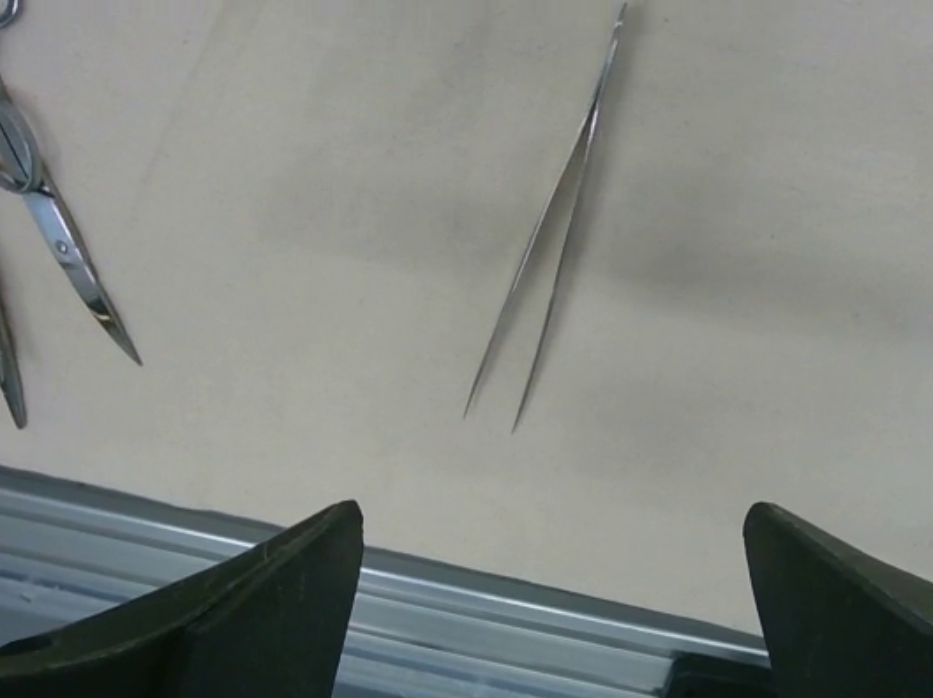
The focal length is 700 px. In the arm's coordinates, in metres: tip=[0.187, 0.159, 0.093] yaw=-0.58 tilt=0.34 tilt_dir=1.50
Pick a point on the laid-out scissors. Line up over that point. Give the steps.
Laid-out scissors: pixel (13, 166)
Going straight down, the gripper lands at: (601, 346)
Error right in the image ≈ -0.185 m
Error up in the image ≈ 0.050 m
Image right, in the arm's axes = (cos(yaw), sin(yaw)) = (cos(-0.58), sin(-0.58)) = (0.836, -0.548)
Image up, in the arm's axes = (-sin(yaw), cos(yaw)) = (0.548, 0.836)
Move = error right * image right + error up * image up = -0.185 * (0.836, -0.548) + 0.050 * (0.548, 0.836) = (-0.127, 0.143) m
Goal = tip + move = (0.187, 0.159) + (-0.127, 0.143) = (0.060, 0.302) m
Length of the move = sqrt((-0.127)^2 + 0.143^2) = 0.191 m
Lined up before moving (within 0.02 m)? 0.191 >= 0.02, so no
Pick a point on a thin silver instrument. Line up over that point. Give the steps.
Thin silver instrument: pixel (582, 148)
Going straight down, the gripper lands at: (601, 346)
Error right in the image ≈ -0.006 m
Error up in the image ≈ 0.060 m
Image right, in the arm's axes = (cos(yaw), sin(yaw)) = (cos(-0.58), sin(-0.58)) = (0.836, -0.548)
Image up, in the arm's axes = (-sin(yaw), cos(yaw)) = (0.548, 0.836)
Move = error right * image right + error up * image up = -0.006 * (0.836, -0.548) + 0.060 * (0.548, 0.836) = (0.028, 0.053) m
Goal = tip + move = (0.187, 0.159) + (0.028, 0.053) = (0.215, 0.212) m
Length of the move = sqrt(0.028^2 + 0.053^2) = 0.060 m
Lined up before moving (within 0.02 m)? 0.060 >= 0.02, so no
